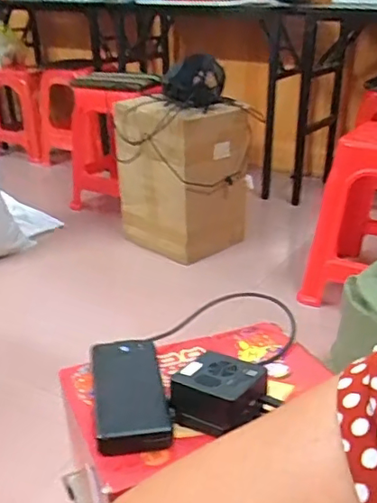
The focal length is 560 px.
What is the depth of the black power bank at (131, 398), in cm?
58.3
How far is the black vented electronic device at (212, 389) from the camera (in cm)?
57.0
